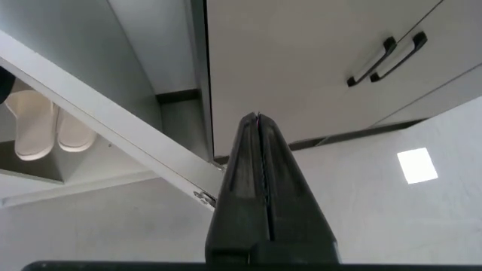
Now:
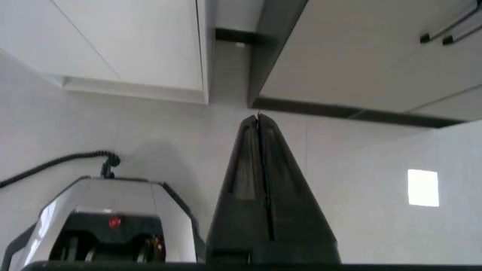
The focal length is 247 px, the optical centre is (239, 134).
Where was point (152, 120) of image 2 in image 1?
[112, 210]
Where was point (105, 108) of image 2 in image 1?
[57, 212]
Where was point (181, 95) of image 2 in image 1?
[137, 174]
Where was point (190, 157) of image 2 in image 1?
[162, 238]
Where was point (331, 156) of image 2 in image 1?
[310, 190]
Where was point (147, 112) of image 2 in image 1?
[105, 203]
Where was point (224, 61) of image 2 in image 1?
[175, 124]
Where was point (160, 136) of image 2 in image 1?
[125, 225]
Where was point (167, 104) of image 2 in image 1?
[125, 187]
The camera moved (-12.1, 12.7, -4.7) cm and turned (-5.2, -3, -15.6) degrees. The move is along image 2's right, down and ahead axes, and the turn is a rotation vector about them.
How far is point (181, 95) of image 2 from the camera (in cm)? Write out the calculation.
Match in image 1: (137, 174)
Lens distortion: small
With the camera's turn undone = (137, 174) rotated by (5.2, 3, 15.6) degrees = (148, 125)
Disparity in x = 148 - 181 = -33 px
Pixels from centre = 148 - 239 = -91 px
Depth = (focal length × move right - pixels from centre × move ahead) / disparity = (247 × (-12.1) - (-91) × (-4.7)) / (-33) = (-2988.7 - 427.7) / (-33) = -3416.4 / (-33) = 103.5 cm
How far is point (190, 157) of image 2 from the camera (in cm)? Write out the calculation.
Match in image 1: (162, 238)
Lens distortion: small
With the camera's turn undone = (162, 238) rotated by (5.2, 3, 15.6) degrees = (157, 190)
Disparity in x = 157 - 190 = -33 px
Pixels from centre = 157 - 239 = -82 px
Depth = (focal length × move right - pixels from centre × move ahead) / disparity = (247 × (-12.1) - (-82) × (-4.7)) / (-33) = (-2988.7 - 385.4) / (-33) = -3374.1 / (-33) = 102.2 cm
